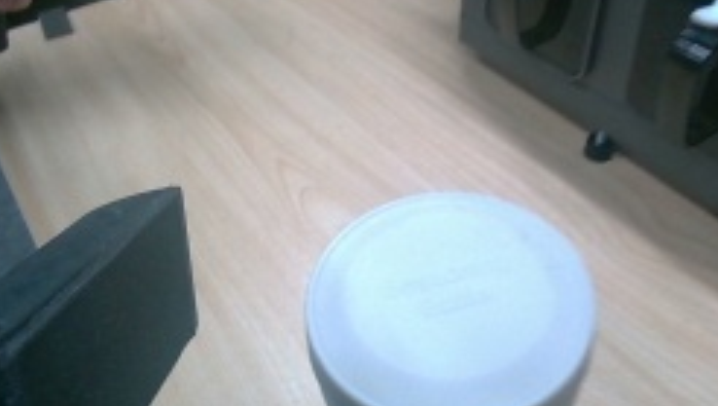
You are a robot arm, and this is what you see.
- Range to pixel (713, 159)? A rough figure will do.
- 0.29 m
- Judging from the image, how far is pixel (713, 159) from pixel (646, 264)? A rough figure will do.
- 0.06 m
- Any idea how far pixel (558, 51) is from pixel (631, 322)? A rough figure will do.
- 0.17 m
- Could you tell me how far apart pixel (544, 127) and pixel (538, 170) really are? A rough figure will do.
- 0.04 m
